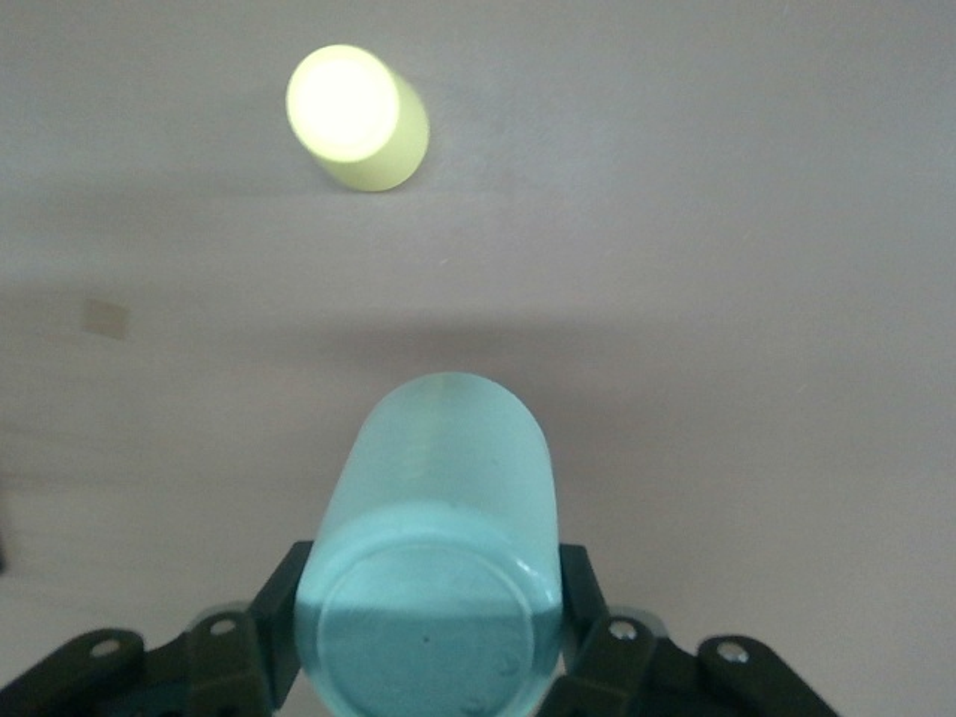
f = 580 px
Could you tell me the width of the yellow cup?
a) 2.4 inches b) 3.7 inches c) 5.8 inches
a)
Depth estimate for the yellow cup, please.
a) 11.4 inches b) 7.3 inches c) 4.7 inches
a)
